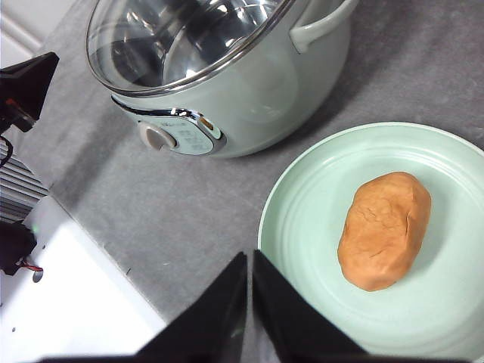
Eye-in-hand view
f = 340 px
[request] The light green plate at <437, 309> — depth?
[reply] 24.8 cm
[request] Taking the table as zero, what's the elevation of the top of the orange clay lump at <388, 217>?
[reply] 6.0 cm
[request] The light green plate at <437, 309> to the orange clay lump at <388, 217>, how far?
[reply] 8.1 cm
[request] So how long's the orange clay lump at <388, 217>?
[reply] 8.9 cm
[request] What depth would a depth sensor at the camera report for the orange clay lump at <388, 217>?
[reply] 23.4 cm
